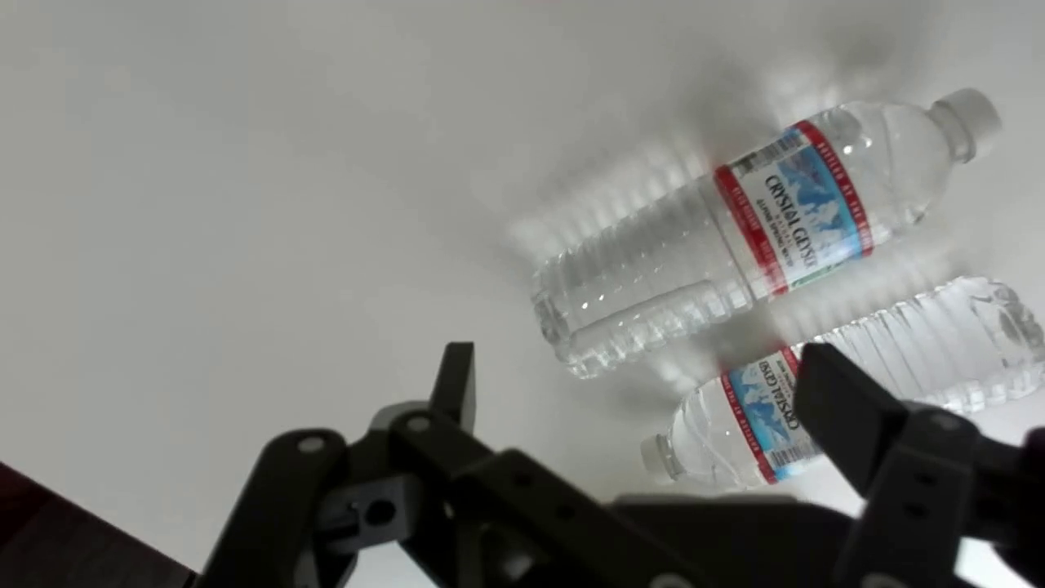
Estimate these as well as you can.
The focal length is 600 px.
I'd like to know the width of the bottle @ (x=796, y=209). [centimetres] 5.8
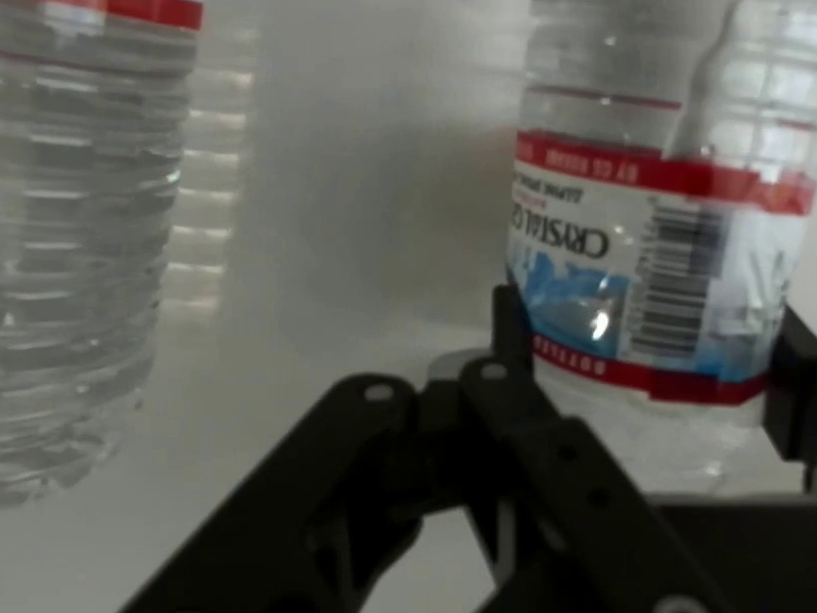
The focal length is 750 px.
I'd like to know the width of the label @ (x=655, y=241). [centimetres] 5.2
